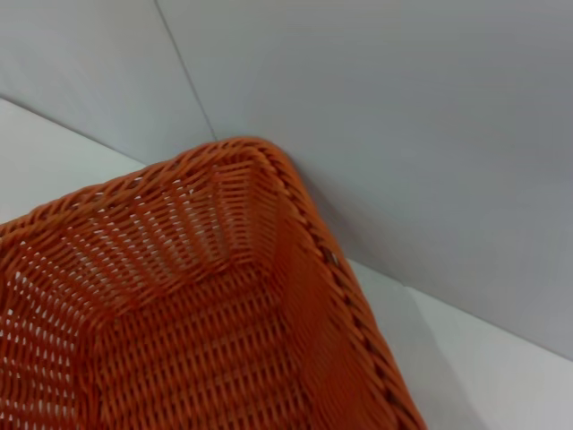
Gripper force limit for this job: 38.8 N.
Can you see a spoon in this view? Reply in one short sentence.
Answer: No, I don't see a spoon.
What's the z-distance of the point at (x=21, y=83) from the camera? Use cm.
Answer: 52.7
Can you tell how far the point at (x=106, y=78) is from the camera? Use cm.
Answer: 40.0
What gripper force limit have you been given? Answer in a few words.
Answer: 38.8 N
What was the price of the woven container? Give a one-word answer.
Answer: Unknown
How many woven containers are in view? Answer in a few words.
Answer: Just one.
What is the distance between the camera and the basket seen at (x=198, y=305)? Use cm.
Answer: 35.9
